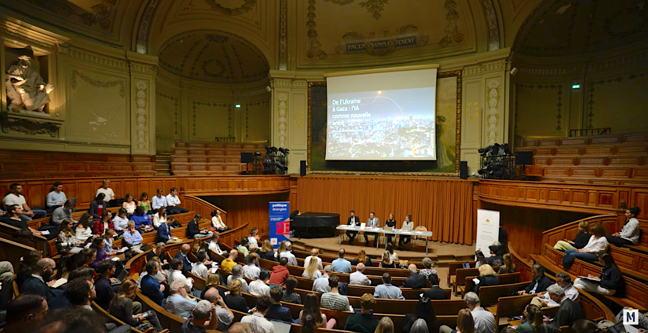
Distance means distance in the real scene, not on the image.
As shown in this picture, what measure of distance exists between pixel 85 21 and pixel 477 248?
14.3m

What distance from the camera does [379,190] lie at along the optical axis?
12320 millimetres

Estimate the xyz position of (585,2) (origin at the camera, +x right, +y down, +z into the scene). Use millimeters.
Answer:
(9231, -5792, 11297)

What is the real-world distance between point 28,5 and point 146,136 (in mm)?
4871

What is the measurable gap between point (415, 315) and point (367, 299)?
0.75 meters

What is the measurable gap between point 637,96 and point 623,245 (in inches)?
339

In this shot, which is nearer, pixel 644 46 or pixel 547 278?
pixel 547 278

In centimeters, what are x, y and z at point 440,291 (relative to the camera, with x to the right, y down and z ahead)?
(173, 187, 478)

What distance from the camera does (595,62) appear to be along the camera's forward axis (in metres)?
12.1

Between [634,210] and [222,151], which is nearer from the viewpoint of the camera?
[634,210]

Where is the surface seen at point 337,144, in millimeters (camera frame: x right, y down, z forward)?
(574, -943, 13773)

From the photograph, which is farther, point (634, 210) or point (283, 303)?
point (634, 210)

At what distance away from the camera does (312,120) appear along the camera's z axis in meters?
14.3

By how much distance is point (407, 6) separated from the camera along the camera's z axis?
1277cm

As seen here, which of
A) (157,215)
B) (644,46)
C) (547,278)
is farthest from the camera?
(644,46)

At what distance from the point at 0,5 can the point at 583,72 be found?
18.9 meters

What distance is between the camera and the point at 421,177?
11.8 meters

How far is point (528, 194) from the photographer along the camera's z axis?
8883 millimetres

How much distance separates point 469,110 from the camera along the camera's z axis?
12180 millimetres

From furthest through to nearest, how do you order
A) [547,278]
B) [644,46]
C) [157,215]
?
[644,46] → [157,215] → [547,278]

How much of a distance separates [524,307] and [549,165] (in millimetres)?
6636

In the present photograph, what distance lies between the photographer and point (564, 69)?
12.6 meters

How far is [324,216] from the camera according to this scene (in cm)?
1137
